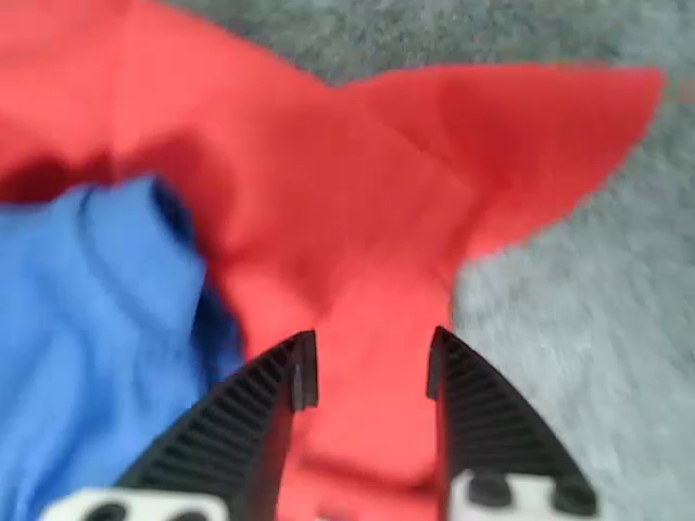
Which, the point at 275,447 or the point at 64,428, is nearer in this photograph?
the point at 275,447

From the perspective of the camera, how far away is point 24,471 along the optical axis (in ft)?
0.58

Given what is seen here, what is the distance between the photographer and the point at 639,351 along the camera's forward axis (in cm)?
17.6

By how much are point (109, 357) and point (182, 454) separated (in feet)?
0.31

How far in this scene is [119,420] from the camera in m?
0.17

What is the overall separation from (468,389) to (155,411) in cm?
11.5

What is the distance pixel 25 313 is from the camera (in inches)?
6.68

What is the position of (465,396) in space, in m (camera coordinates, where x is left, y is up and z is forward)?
(-0.026, -0.028, 0.100)

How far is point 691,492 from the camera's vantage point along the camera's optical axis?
203mm

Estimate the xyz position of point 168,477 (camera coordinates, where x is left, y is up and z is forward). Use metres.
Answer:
(0.028, -0.036, 0.081)

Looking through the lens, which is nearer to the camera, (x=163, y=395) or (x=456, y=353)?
(x=456, y=353)

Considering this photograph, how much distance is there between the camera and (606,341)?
6.85 inches

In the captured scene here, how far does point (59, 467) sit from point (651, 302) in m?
0.21

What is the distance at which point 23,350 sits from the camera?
17.3 centimetres

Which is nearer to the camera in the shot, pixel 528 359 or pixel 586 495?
pixel 586 495

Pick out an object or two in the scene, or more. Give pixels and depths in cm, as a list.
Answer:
- blue shirt (99,347): 16.8 cm

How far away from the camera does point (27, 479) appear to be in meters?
0.18

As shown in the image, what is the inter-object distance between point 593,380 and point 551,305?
38 mm
